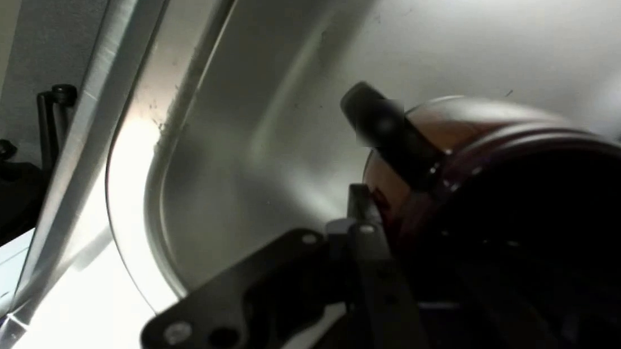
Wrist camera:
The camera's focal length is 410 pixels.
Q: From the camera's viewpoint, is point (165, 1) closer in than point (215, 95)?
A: Yes.
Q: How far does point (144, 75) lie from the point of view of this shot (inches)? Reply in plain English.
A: In camera coordinates, point (144, 75) has a depth of 8.5 in.
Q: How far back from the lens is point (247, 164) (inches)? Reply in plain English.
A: Point (247, 164) lies at roughly 12.9 in from the camera.
